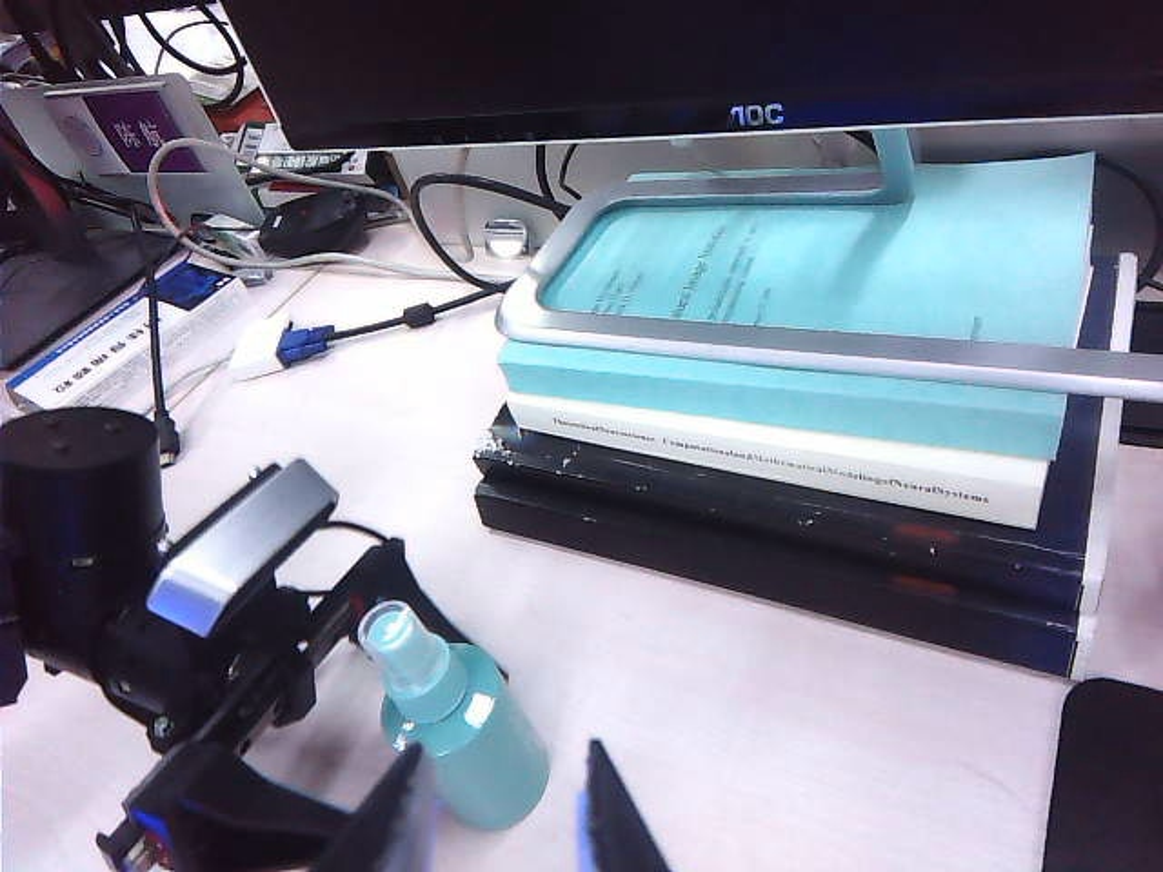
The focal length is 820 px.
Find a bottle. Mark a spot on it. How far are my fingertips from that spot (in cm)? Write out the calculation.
Where the fingertips would meet: at (514, 755), depth ≈ 9.6 cm
Bottle: at (449, 703), depth ≈ 30.4 cm
Ahead = object depth - fingertip depth = 30.4 - 9.6 = 20.8 cm
Right of the fingertips ≈ -4.3 cm
Down from the fingertips ≈ 6.2 cm
Total distance = √(ahead² + right² + down²) = √(20.8² + (-4.3)² + 6.2²) = 22.1 cm
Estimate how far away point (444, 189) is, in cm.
66.7
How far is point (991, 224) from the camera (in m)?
0.39
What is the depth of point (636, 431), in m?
0.40
